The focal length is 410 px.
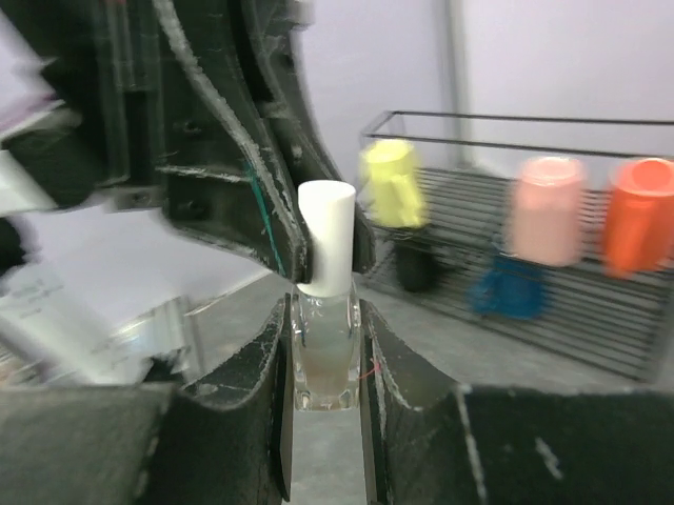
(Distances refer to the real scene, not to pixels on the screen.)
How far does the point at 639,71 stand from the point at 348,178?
1.736 feet

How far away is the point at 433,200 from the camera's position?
87.5 cm

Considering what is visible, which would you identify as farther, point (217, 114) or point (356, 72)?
point (356, 72)

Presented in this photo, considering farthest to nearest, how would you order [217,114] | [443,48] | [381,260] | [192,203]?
1. [443,48]
2. [381,260]
3. [192,203]
4. [217,114]

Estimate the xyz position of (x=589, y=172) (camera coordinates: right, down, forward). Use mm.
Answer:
(430, -138, 690)

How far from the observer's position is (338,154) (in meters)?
0.864

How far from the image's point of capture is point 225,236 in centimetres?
14.3

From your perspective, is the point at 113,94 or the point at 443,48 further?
the point at 443,48

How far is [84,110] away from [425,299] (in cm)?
59.7

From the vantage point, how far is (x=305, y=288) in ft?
0.393

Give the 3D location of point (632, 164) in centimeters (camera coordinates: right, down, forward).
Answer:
(30.5, -9.1, 41.7)

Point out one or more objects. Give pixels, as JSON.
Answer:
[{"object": "small clear bottle", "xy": [325, 352]}]

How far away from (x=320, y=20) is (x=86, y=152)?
0.678 m

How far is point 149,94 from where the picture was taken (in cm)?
14.0

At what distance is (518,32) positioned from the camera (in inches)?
26.67

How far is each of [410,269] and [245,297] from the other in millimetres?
341

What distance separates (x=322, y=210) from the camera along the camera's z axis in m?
0.110

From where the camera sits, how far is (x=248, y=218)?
5.13 inches
